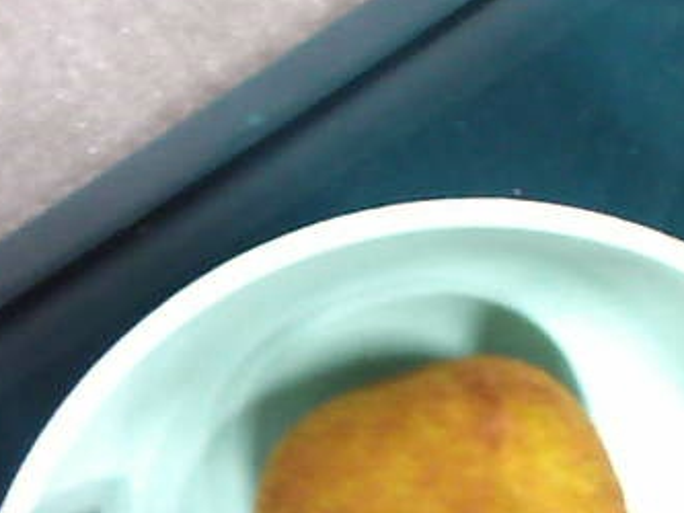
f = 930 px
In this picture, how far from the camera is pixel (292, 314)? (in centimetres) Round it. Estimated at 15 cm.
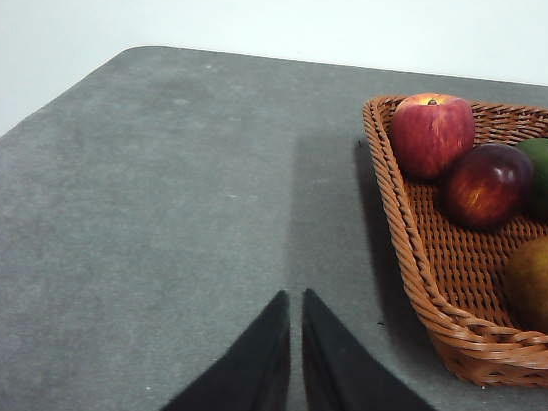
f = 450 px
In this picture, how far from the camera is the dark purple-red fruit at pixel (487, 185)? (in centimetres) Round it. Estimated at 31 cm.
